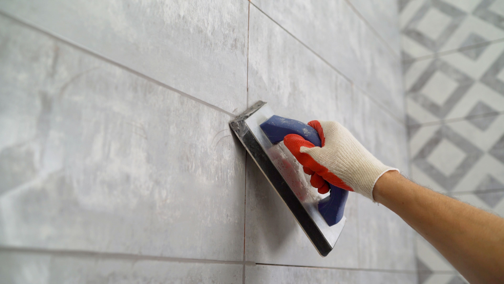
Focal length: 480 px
**Question:** what is distance between the rubber grout float at (x=291, y=174) and the grey wall tile at (x=306, y=103)
(in inches) Tell me briefly.
**Answer:** Around 7.6 inches, point to point.

**Question:** Pick the farther one: the blue plastic handle or the grey wall tile at (x=306, y=103). Answer in a sentence.
**Answer:** The farther one is the grey wall tile.

**Question:** How far away from the viewer does the rubber grout float sit? (in inches) Tell me briefly.
**Answer:** 24.6 inches.

